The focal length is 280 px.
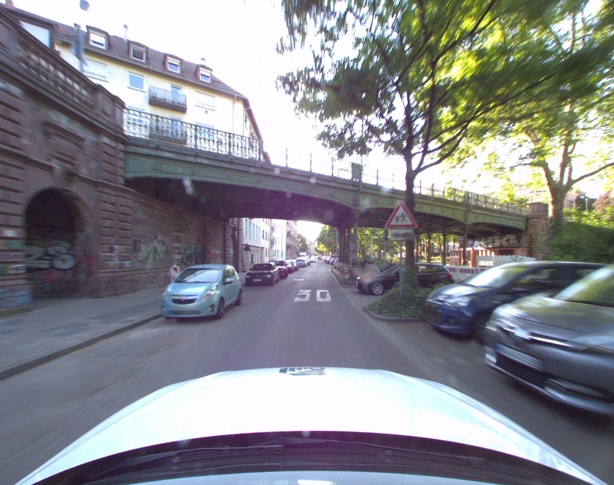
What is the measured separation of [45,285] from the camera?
383 inches

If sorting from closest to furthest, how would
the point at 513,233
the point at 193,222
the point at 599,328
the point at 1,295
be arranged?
the point at 599,328
the point at 1,295
the point at 193,222
the point at 513,233

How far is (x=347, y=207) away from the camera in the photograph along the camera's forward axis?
18031mm

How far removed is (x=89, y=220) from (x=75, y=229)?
2.21ft

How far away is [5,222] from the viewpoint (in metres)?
6.94

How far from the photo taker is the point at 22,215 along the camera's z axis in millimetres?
7352

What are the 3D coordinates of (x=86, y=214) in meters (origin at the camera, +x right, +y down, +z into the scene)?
(-7.87, -0.98, 9.81)

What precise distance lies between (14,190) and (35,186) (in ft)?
2.62

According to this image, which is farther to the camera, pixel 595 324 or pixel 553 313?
pixel 553 313

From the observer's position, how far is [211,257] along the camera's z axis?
20641 millimetres

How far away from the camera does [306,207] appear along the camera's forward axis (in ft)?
66.7

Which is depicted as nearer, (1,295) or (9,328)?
(9,328)

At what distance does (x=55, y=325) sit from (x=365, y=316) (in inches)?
304

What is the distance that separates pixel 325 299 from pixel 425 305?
5.50m

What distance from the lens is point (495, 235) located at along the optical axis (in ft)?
142

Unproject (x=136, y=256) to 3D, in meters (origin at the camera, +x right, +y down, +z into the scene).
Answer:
(-7.56, 0.61, 12.13)

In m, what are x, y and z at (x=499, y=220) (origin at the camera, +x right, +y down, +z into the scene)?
(19.46, -2.10, 29.41)

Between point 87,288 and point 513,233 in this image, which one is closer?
point 87,288

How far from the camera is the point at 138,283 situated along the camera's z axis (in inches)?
477

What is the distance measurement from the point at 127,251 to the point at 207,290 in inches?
243

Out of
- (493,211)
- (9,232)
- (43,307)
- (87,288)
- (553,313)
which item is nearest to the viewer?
(553,313)

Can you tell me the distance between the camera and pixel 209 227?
65.0 feet

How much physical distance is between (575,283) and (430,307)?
2.40m
